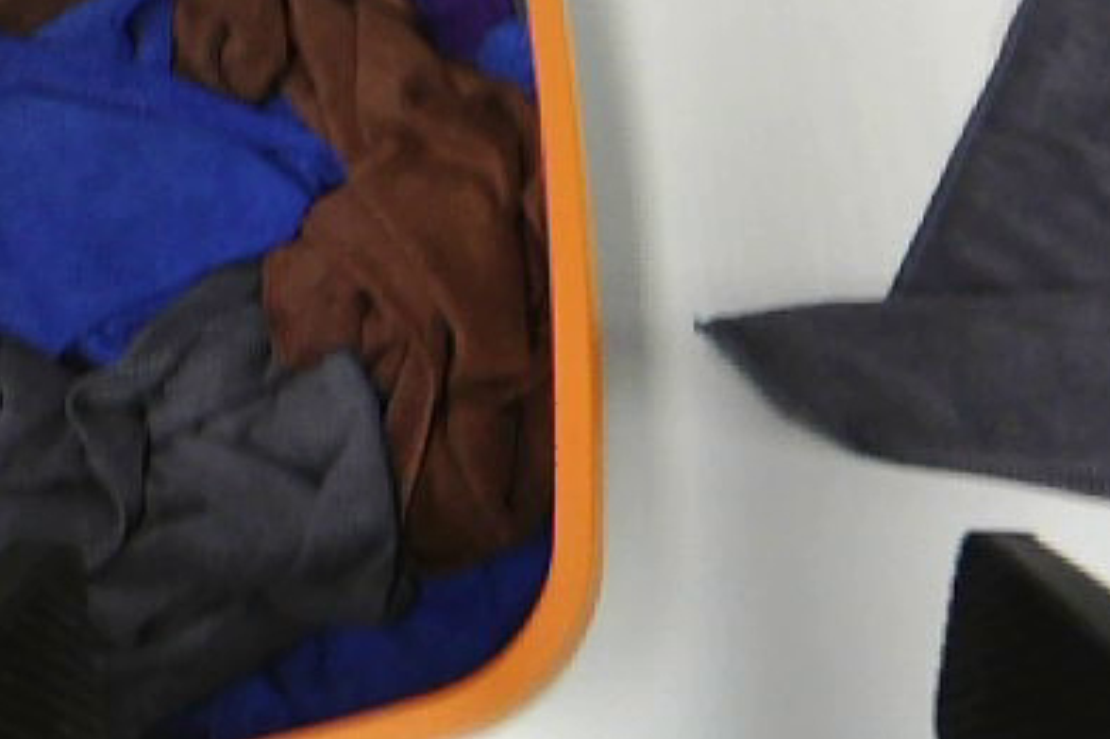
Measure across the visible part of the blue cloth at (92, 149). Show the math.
Physical size ≈ 11.6 cm
Opposite edges: (15, 37), (187, 287)
Size in pixels = √((187 - 15)² + (287 - 37)²) = 303 px
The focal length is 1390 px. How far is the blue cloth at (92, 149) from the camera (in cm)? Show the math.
Depth = focal length × physical size / size in pixels = 1390 × 11.6 / 303 = 53.2 cm
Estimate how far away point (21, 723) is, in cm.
10.4
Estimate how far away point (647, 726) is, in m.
0.48
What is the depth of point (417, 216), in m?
0.47
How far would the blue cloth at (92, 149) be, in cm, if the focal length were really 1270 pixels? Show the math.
Depth = focal length × physical size / size in pixels = 1270 × 11.6 / 303 = 48.6 cm
